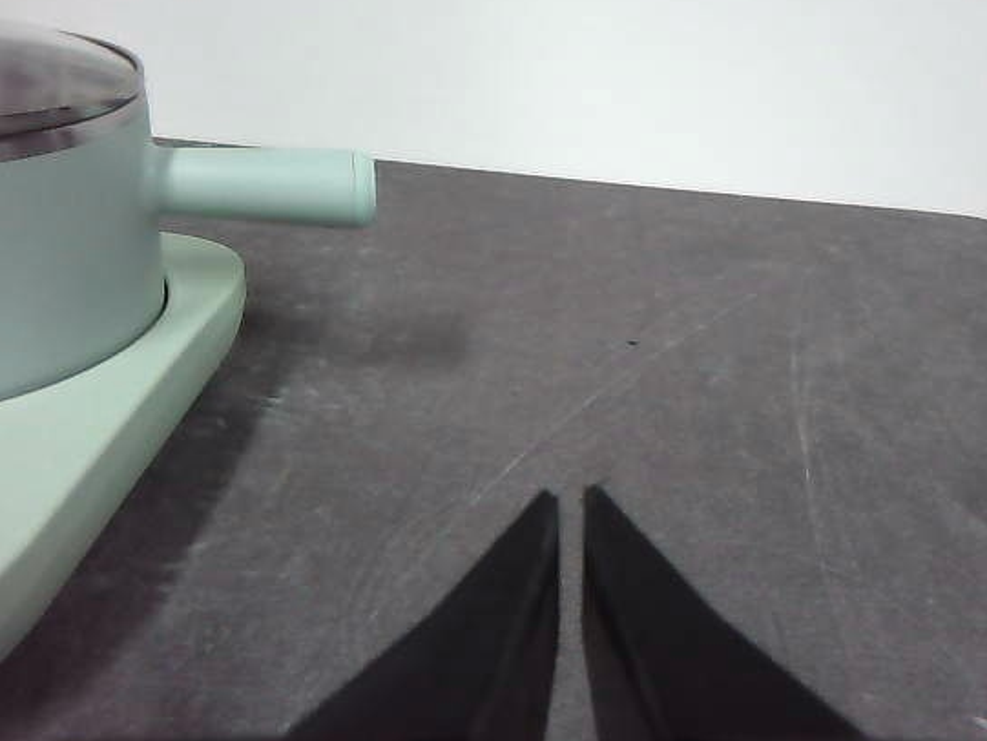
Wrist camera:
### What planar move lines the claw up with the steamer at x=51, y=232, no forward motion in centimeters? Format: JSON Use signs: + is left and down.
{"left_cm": 16.6, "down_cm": -0.2}

